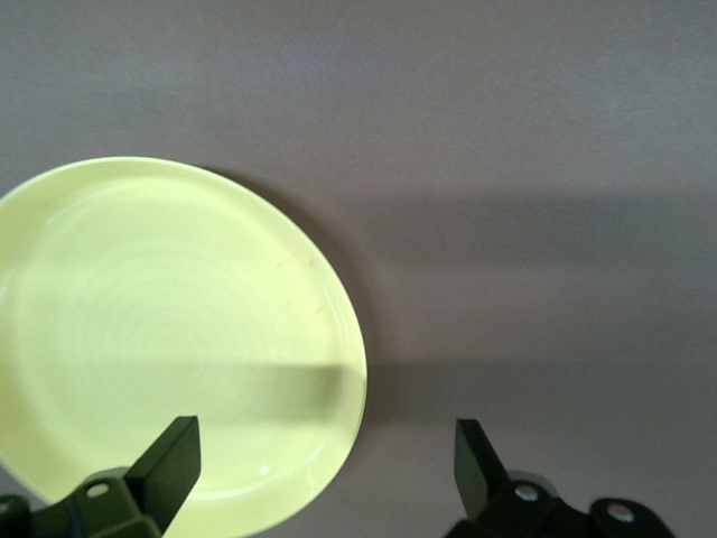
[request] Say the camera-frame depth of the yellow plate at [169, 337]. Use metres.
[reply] roughly 0.200 m
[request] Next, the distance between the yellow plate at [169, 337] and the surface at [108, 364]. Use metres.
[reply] roughly 0.035 m
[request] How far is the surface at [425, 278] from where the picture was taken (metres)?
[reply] roughly 0.193 m
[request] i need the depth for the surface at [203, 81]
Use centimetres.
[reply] roughly 17.6 cm
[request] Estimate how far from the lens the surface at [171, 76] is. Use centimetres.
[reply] roughly 17.6 cm
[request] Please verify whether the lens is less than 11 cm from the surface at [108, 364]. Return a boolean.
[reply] false
